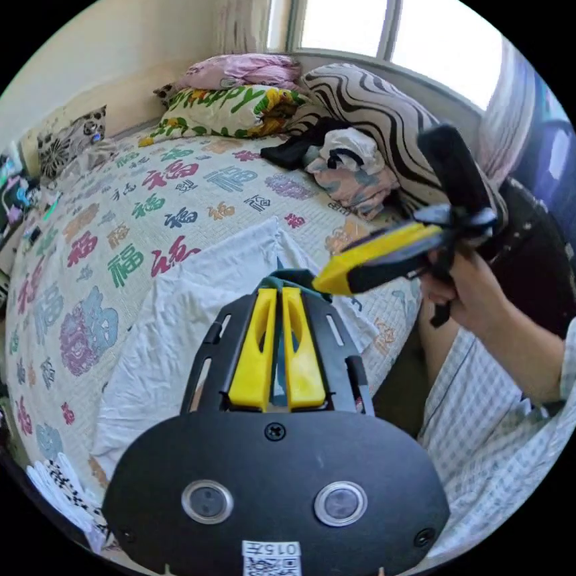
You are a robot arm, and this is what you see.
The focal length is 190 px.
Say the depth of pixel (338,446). approx. 4.2 centimetres
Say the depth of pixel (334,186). approx. 55.8 centimetres
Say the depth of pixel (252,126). approx. 72.3 centimetres
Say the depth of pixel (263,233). approx. 44.5 centimetres
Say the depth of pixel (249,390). approx. 6.3 centimetres
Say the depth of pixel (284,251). approx. 42.9 centimetres
